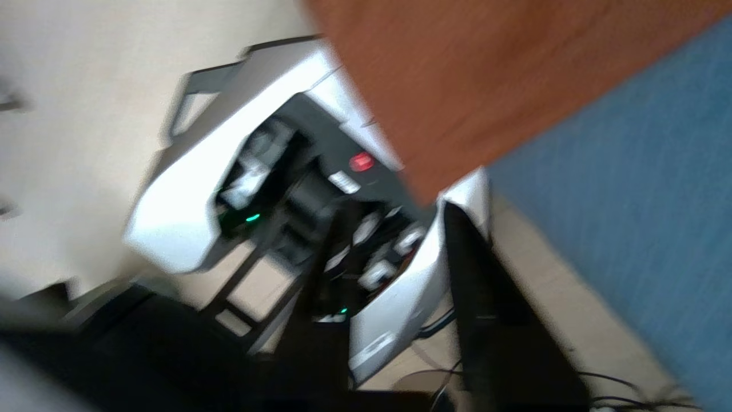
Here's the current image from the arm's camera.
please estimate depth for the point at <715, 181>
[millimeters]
127 mm
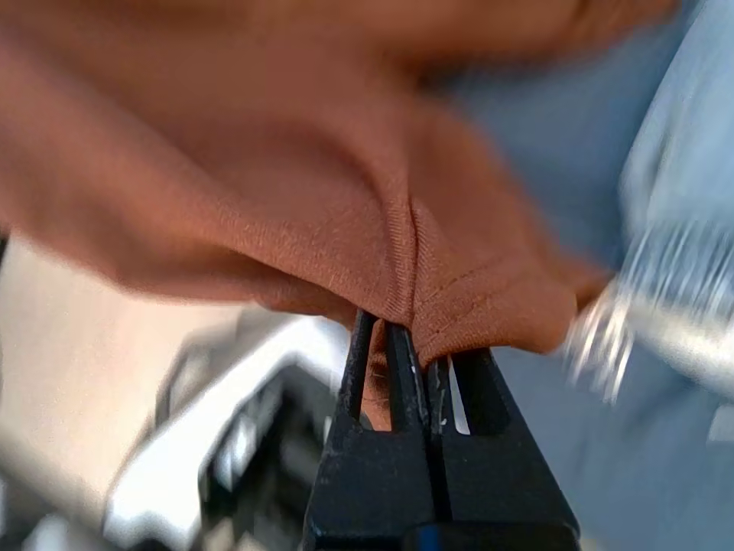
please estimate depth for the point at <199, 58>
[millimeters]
213 mm
